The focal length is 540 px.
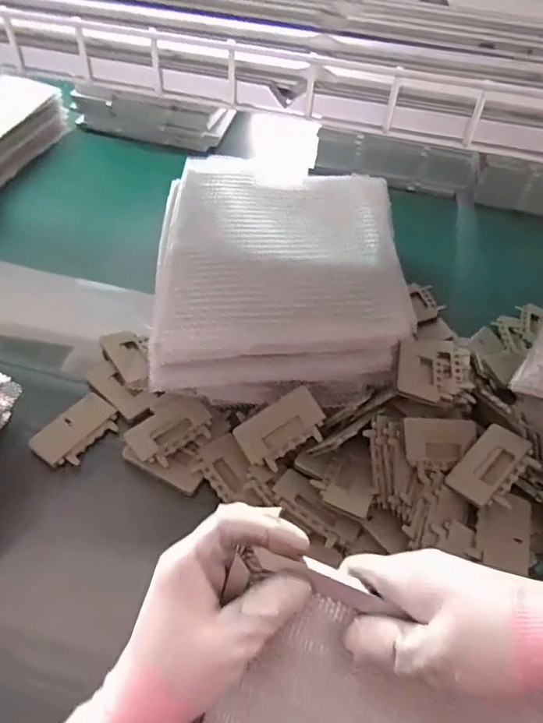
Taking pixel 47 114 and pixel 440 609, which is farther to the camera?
pixel 47 114

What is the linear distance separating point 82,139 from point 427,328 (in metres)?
0.747

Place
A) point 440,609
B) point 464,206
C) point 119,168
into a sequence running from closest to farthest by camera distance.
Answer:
point 440,609
point 464,206
point 119,168

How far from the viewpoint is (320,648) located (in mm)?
300

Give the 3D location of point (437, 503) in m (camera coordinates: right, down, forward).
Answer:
(0.150, 0.129, 0.488)

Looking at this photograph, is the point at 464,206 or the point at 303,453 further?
the point at 464,206

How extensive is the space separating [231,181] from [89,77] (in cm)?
38.9

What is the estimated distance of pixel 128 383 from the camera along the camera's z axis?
0.600m

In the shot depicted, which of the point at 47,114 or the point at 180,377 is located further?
the point at 47,114

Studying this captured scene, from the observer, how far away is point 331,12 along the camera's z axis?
13.64 inches

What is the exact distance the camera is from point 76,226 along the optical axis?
3.618ft

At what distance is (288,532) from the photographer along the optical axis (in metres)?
0.286

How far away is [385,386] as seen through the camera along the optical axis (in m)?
0.556

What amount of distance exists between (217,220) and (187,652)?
482 millimetres

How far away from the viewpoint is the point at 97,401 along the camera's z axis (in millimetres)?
585

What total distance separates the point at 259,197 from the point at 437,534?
44.1 cm

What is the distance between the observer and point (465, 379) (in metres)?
0.565

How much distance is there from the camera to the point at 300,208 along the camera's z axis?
0.660 meters

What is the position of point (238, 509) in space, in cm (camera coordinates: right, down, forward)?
(-1.8, 7.9, 28.7)

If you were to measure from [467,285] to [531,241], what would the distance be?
155mm

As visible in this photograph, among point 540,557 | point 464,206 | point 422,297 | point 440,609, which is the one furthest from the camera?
point 464,206

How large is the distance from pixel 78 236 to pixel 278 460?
795 millimetres

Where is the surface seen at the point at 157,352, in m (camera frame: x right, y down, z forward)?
(-0.116, -0.009, 0.549)
